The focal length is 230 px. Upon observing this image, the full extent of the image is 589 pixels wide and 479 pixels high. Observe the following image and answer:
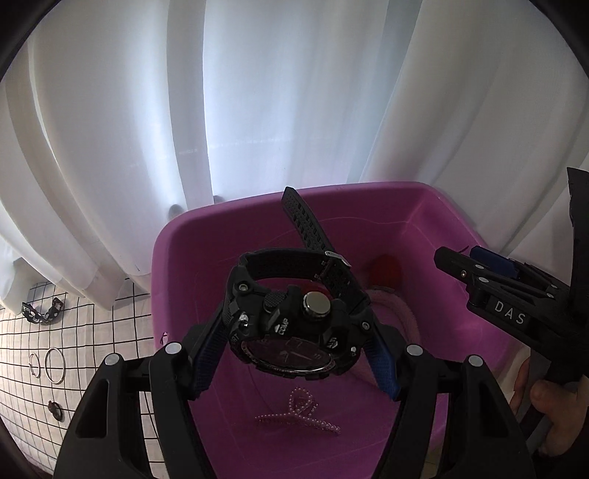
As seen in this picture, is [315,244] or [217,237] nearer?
[315,244]

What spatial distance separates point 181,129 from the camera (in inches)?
6.77

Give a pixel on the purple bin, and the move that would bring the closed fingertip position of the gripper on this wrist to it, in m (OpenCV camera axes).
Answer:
(176, 258), offset (-0.099, -0.025, 0.042)

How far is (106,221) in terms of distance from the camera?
183mm

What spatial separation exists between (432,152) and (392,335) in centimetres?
27.8

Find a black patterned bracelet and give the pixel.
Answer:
[37, 316]

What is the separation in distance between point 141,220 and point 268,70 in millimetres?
220

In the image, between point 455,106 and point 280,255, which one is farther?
point 455,106

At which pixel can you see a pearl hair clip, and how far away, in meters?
(298,412), 0.219 meters

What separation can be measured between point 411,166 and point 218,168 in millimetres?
254

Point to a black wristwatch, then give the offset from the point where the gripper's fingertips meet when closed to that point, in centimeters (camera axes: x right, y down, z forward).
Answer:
(294, 324), offset (0.0, -0.7, -5.3)

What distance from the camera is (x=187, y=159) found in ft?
0.66

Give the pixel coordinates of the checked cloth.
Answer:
(22, 368)

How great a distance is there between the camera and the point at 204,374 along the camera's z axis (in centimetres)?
7.2

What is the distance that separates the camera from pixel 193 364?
68 millimetres

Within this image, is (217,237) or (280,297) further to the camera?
(217,237)

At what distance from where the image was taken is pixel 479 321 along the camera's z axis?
0.735 ft

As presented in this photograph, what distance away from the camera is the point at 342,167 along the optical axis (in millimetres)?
266

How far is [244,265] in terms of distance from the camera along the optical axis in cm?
10.5

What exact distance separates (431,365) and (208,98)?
27.5cm

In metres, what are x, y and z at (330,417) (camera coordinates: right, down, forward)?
(0.048, 0.234, 0.241)

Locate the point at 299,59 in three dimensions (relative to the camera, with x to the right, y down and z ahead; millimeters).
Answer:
(5, -194, 177)
